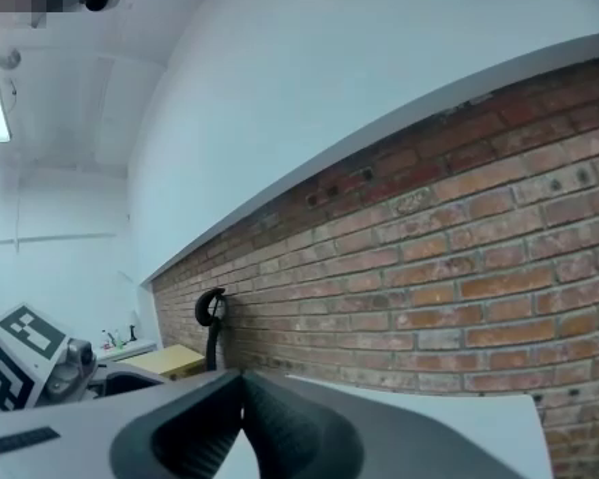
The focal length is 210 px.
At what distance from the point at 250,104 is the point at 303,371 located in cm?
101.4

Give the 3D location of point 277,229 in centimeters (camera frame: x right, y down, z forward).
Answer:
(-8.3, -3.8, 79.8)

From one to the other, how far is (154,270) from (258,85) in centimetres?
150.1

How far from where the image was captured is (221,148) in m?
0.789

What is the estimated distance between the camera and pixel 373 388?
1.752ft

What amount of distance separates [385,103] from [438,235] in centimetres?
32.4

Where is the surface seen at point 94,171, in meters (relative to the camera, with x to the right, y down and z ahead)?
(-2.574, -1.030, 1.854)

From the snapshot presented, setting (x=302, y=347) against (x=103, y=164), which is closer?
(x=302, y=347)

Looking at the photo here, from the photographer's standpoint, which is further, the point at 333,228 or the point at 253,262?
the point at 253,262

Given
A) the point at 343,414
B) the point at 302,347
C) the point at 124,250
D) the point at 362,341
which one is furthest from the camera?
the point at 124,250

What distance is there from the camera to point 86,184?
5.653ft

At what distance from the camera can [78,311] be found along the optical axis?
1252 mm

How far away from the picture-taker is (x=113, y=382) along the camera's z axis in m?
0.124

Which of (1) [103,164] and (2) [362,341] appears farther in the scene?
(1) [103,164]

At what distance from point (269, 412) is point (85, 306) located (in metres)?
2.568

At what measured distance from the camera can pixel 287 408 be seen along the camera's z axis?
6.5cm

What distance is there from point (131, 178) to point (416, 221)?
2.835 meters

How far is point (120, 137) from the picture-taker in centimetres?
175.3

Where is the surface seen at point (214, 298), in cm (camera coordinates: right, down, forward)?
(-38.9, 27.0, 87.0)

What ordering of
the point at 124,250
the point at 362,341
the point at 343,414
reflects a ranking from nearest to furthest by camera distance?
the point at 343,414, the point at 362,341, the point at 124,250

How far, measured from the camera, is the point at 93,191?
1.773 metres

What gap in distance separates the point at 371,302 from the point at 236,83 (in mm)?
946

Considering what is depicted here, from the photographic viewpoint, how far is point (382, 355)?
21.08 inches
